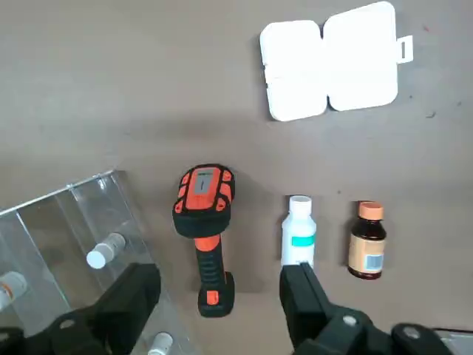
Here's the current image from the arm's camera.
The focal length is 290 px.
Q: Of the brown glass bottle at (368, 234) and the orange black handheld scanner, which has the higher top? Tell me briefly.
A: It's the orange black handheld scanner.
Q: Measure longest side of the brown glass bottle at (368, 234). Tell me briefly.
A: Somewhere around 10.3 centimeters.
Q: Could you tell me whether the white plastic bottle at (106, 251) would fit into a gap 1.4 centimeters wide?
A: no
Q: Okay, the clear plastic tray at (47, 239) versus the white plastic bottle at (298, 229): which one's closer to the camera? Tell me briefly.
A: The white plastic bottle is nearer.
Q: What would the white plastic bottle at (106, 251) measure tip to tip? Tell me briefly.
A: around 6.1 centimeters
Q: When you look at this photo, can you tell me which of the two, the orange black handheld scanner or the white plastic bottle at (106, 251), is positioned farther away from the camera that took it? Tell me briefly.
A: It's the white plastic bottle.
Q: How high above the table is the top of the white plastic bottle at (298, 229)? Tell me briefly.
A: It reaches 4.2 centimeters.
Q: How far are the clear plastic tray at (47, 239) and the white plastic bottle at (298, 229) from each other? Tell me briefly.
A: Around 39.2 centimeters, point to point.
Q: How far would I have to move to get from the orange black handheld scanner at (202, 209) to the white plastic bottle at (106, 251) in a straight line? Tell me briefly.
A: Roughly 17.5 centimeters.
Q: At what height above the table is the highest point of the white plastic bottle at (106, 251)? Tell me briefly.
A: Its top is 5.8 centimeters up.
